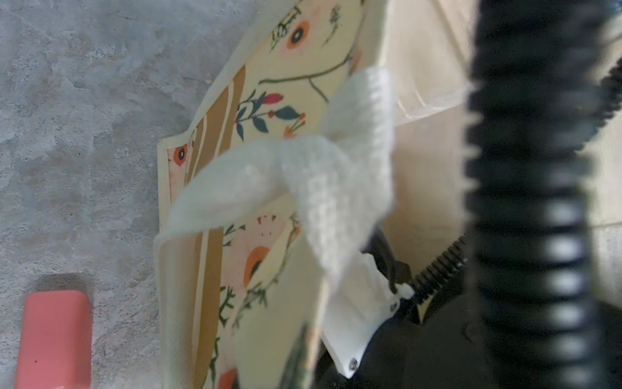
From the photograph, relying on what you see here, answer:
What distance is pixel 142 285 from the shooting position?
11.08 inches

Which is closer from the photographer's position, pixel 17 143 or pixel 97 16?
pixel 17 143

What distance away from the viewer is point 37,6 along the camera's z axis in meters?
0.32

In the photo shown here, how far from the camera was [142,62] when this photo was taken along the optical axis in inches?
13.77

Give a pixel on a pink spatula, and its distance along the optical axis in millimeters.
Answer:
(53, 342), 217 millimeters

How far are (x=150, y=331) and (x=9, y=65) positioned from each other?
0.29 metres

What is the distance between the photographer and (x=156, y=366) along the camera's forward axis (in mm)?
269

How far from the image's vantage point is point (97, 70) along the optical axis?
0.32 m

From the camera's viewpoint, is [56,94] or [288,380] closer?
[288,380]

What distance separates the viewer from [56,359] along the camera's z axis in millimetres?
214

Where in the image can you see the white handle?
(336, 162)

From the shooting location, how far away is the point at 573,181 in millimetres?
46

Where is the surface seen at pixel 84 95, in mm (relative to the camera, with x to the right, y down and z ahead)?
(-239, -98, 309)

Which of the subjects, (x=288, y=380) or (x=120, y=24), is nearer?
(x=288, y=380)

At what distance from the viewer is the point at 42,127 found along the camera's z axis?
0.28m

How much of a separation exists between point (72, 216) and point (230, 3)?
325 millimetres

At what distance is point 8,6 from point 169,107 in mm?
199

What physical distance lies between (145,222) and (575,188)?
32.1 centimetres

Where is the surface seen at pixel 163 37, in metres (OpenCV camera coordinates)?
(-0.179, -0.177, 0.371)
